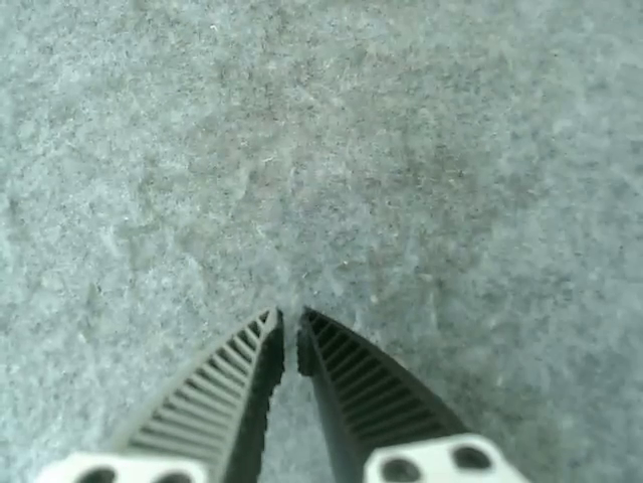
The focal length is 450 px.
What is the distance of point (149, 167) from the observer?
17.6cm

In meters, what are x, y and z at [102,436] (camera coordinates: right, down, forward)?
(-0.072, 0.064, 0.151)

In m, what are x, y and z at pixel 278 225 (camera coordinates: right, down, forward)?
(-0.015, -0.006, 0.163)

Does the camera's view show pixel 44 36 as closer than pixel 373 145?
No

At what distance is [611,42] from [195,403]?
0.186 meters

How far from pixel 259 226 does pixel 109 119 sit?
0.262 feet

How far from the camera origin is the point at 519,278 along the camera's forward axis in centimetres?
14.9

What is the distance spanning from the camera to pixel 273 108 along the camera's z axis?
177 millimetres

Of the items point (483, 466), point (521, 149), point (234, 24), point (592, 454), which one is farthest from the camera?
point (234, 24)

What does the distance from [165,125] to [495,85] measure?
12.7 centimetres

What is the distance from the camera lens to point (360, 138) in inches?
6.66

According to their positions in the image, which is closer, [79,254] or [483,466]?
[483,466]

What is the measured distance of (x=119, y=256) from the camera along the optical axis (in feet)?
0.550

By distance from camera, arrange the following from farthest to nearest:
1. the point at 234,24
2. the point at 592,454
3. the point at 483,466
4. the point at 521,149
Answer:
1. the point at 234,24
2. the point at 521,149
3. the point at 592,454
4. the point at 483,466

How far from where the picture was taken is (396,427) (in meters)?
0.085

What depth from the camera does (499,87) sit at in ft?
0.551

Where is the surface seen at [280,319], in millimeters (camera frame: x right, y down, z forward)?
(-11, 22, 130)

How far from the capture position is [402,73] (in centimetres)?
17.4

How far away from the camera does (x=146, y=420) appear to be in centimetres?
8.8

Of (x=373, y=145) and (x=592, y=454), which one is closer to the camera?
(x=592, y=454)

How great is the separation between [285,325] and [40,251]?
99 mm

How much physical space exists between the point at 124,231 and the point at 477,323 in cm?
12.9

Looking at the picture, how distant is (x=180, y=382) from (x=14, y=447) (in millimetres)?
101
